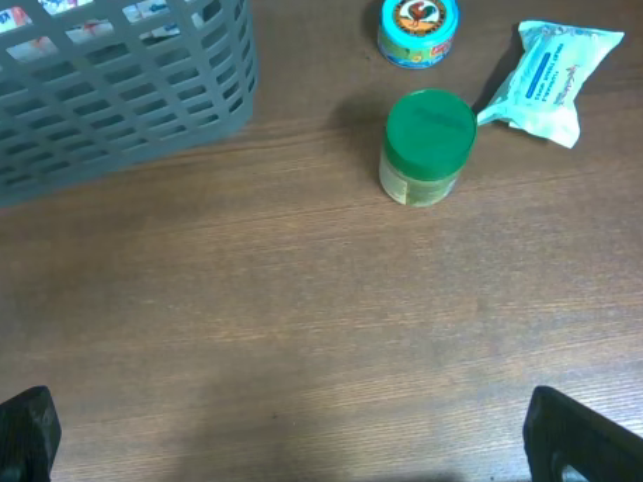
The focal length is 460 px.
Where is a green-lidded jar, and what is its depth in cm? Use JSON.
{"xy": [430, 129], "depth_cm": 33.7}
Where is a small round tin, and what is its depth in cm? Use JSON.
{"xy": [420, 14], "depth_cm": 42.8}
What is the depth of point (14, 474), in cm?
8.1
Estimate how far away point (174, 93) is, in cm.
35.6
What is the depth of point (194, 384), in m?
0.387
